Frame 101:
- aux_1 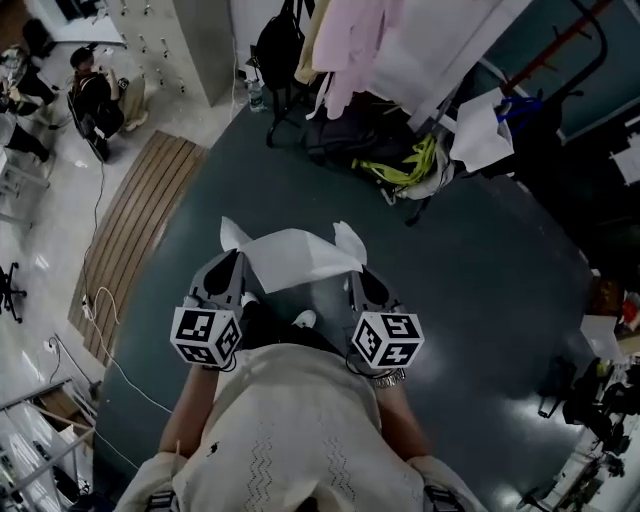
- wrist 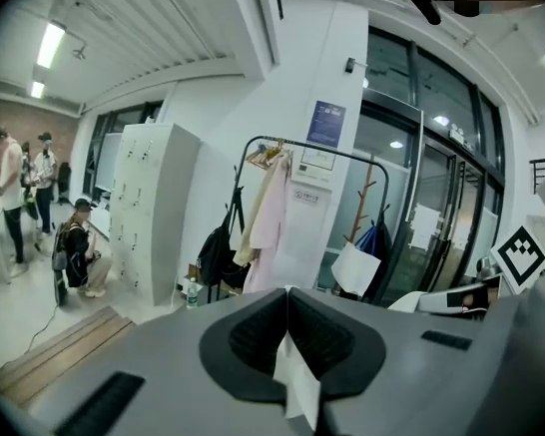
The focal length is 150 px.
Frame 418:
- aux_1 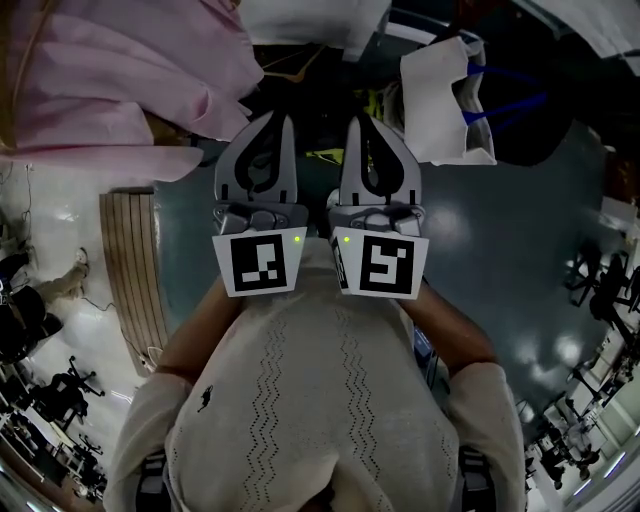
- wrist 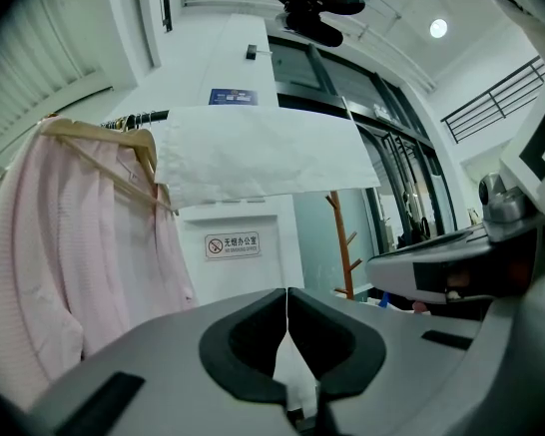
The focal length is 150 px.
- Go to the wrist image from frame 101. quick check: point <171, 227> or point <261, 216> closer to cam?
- point <261, 216>
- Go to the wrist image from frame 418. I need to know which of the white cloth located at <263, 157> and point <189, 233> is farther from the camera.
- point <189, 233>
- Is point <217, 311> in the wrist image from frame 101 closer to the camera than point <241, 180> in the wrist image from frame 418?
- yes
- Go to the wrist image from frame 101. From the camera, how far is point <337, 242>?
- 2.16 m
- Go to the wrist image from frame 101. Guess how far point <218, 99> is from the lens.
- 2.04 m
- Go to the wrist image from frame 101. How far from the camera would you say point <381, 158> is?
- 2.04 m
